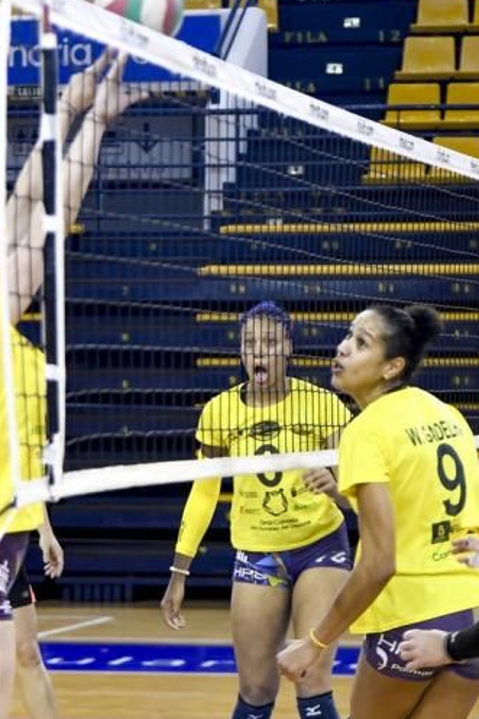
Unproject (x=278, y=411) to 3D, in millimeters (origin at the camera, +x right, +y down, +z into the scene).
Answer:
(141, 188, 6278)

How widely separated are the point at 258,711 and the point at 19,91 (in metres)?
6.98

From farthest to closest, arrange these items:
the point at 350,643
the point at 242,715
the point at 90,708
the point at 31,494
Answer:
the point at 350,643, the point at 90,708, the point at 242,715, the point at 31,494

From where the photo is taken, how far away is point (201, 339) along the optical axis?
10989mm

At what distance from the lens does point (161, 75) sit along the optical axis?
38.7ft

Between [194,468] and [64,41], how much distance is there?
750cm

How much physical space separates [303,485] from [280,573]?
322 millimetres

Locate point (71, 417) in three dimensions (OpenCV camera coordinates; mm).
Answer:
(-976, 337, 10069)

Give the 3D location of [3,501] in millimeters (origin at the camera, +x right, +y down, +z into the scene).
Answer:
(-524, 315, 3849)

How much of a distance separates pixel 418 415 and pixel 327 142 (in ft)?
23.4

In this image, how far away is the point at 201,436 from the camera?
6.22 meters

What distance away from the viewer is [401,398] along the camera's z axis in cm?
474

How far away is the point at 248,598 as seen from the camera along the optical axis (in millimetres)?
6104

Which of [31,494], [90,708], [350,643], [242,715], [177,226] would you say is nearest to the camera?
[31,494]

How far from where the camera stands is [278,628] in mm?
6112

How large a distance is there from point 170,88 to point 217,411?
210 inches

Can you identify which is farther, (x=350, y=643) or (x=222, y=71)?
(x=350, y=643)

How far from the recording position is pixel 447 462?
189 inches

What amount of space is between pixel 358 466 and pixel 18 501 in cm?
104

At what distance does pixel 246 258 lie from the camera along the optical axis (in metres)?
11.4

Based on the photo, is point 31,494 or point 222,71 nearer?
point 31,494

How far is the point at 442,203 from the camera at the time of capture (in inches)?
439

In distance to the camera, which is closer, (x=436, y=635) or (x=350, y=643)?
(x=436, y=635)
